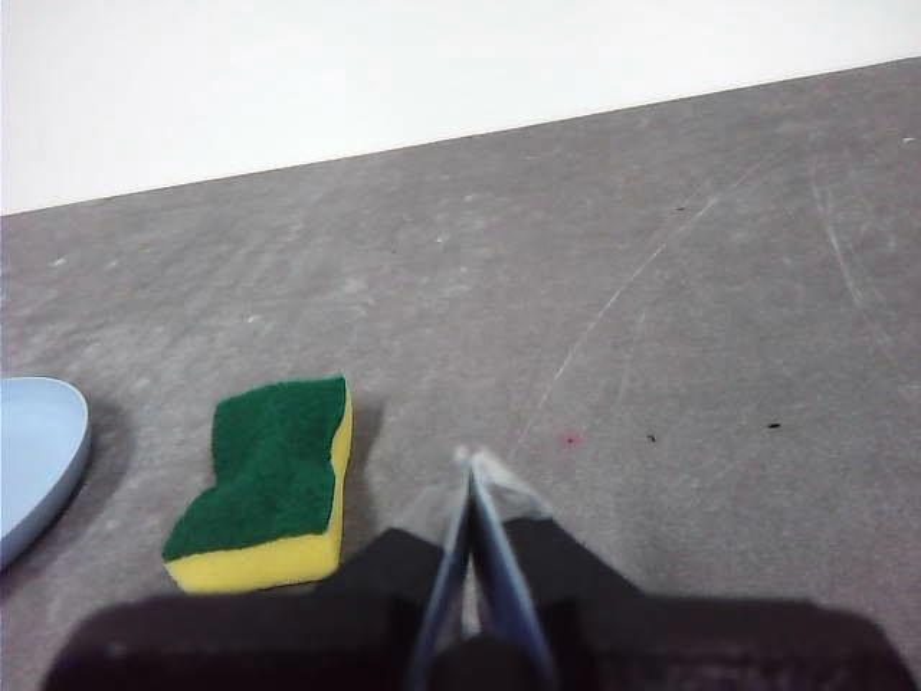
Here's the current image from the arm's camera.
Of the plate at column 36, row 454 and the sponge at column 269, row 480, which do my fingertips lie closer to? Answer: the sponge
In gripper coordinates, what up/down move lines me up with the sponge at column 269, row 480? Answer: down by 7.9 cm
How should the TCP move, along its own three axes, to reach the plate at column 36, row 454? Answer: left by 24.8 cm, down by 12.1 cm, forward by 20.9 cm
